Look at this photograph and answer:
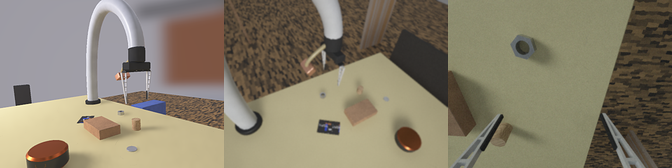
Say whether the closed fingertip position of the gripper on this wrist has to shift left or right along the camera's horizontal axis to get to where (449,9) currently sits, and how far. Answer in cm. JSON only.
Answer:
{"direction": "left", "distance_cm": 11.7}

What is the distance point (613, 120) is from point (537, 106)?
1.474 meters

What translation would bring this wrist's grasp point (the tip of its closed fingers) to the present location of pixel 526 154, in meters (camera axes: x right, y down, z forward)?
(-0.076, 0.145, 0.151)

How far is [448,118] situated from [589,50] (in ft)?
0.793

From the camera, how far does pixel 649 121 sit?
4.596ft

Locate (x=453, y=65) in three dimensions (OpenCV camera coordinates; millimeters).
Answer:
(-155, -27, 156)

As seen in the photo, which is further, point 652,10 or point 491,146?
point 652,10

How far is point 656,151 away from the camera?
173.5 cm

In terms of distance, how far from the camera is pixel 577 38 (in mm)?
135

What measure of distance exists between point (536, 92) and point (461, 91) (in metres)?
0.124

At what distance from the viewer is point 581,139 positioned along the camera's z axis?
238 mm

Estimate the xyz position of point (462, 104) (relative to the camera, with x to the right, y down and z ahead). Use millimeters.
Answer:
(-166, 34, 182)

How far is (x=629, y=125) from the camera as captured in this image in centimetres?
144.2

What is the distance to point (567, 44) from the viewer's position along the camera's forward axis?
0.457ft

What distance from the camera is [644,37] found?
0.902m

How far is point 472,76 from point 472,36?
2.38 inches

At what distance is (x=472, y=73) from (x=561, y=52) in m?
0.139

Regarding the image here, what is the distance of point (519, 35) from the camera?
0.406 ft

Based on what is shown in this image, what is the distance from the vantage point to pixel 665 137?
1552mm

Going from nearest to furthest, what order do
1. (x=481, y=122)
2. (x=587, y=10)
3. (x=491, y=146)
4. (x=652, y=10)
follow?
1. (x=587, y=10)
2. (x=481, y=122)
3. (x=491, y=146)
4. (x=652, y=10)

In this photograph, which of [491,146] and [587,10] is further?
[491,146]

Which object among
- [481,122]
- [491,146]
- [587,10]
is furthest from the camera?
[491,146]

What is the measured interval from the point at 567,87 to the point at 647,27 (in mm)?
1089

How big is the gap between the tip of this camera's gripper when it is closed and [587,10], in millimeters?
125

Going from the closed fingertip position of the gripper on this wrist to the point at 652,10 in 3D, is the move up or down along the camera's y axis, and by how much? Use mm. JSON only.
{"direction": "up", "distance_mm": 594}

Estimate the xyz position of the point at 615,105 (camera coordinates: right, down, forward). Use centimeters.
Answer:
(66.3, 25.2, 127.0)

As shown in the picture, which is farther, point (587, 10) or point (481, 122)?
point (481, 122)
